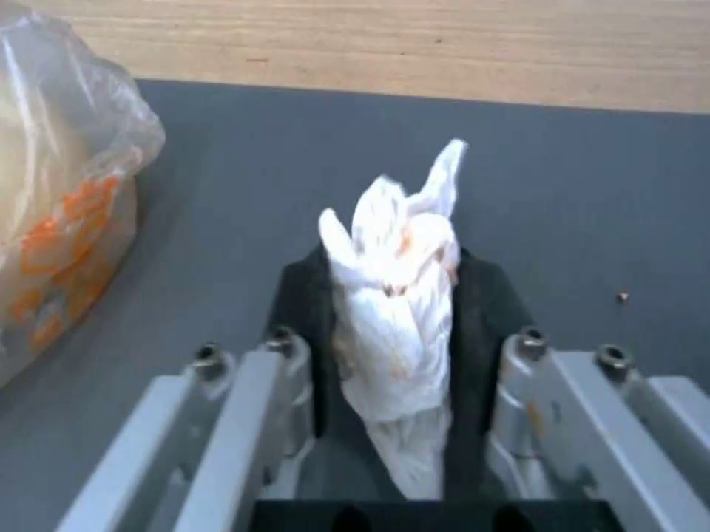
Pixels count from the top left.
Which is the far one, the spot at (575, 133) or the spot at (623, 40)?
the spot at (623, 40)
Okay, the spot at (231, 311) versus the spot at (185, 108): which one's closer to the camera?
the spot at (231, 311)
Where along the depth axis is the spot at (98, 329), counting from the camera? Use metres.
0.109 m
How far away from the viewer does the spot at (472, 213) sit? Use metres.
0.133 m
